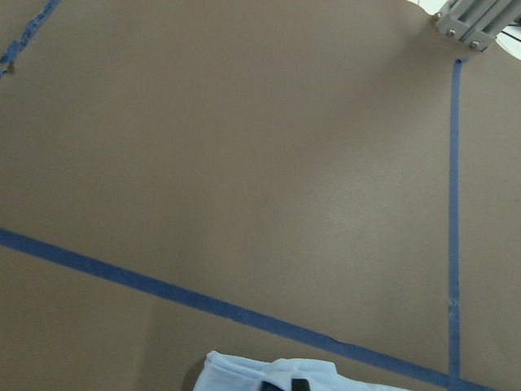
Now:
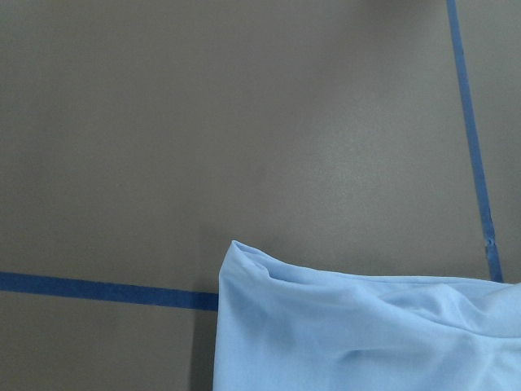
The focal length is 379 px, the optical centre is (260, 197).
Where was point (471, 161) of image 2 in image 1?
[449, 228]
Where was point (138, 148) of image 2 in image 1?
[165, 160]
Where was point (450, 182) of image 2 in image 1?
[427, 242]
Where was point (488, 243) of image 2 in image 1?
[451, 303]
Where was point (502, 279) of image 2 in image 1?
[459, 337]
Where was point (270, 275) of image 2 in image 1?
moved
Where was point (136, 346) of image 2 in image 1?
[129, 326]
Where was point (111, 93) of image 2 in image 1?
[152, 109]
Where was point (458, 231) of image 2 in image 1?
[426, 286]
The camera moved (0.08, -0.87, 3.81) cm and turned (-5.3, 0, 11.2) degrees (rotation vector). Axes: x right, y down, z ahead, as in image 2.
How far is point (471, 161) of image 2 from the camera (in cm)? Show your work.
Same point in image 1: (449, 228)
Lens distortion: small
With the camera's turn undone = (449, 228) rotated by (5.3, 0, -11.2) degrees = (448, 156)
Shift in x = 448 − 471 = -23 px
Pixels from centre = 448 − 260 = 188 px
Depth = (focal length × move right − pixels from centre × move ahead) / shift = (379 × 0.08 − 188 × 3.81) / (-23) = (30.32 − 716.28) / (-23) = -685.96 / (-23) = 29.8 cm
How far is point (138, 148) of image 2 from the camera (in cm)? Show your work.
Same point in image 1: (165, 160)
Lens distortion: small
With the camera's turn undone = (165, 160) rotated by (5.3, 0, -11.2) degrees = (155, 144)
Shift in x = 155 − 138 = 17 px
Pixels from centre = 155 − 260 = -105 px
Depth = (focal length × move right − pixels from centre × move ahead) / shift = (379 × 0.08 − (-105) × 3.81) / 17 = (30.32 − (-400.05)) / 17 = 430.37 / 17 = 25.3 cm
